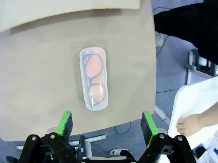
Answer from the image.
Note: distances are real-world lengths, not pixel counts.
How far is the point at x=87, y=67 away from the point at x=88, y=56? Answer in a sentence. The segment joining the point at x=87, y=67 and the point at x=88, y=56 has a length of 2.6 cm.
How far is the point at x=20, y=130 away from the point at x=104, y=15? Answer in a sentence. The segment joining the point at x=20, y=130 and the point at x=104, y=15 has a length of 43.6 cm.
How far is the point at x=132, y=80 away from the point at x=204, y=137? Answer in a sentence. The segment joining the point at x=132, y=80 and the point at x=204, y=137 has a length of 85.8 cm.
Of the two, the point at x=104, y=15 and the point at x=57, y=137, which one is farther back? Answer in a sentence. Given the point at x=104, y=15 and the point at x=57, y=137, the farther one from the lens is the point at x=104, y=15.
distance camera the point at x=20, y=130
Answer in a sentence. Seen from the camera, the point at x=20, y=130 lies at a depth of 31.6 cm.
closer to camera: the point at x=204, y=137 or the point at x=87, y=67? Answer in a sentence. When the point at x=204, y=137 and the point at x=87, y=67 are compared by distance to the camera, the closer is the point at x=87, y=67.
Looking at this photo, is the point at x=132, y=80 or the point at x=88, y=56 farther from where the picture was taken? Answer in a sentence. Between the point at x=132, y=80 and the point at x=88, y=56, the greater distance from the camera belongs to the point at x=132, y=80.
